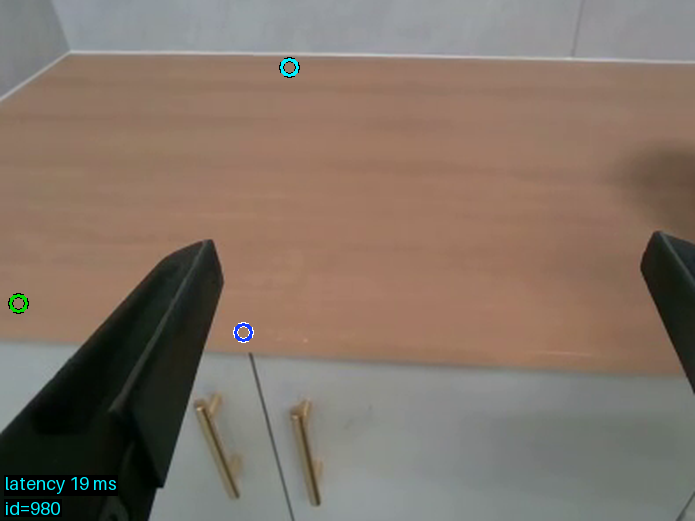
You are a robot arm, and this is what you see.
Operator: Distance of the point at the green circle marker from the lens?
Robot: 474 mm.
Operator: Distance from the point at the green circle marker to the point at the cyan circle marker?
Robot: 545 mm.
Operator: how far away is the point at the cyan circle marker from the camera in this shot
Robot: 875 mm.
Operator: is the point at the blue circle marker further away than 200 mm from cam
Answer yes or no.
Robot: Yes.
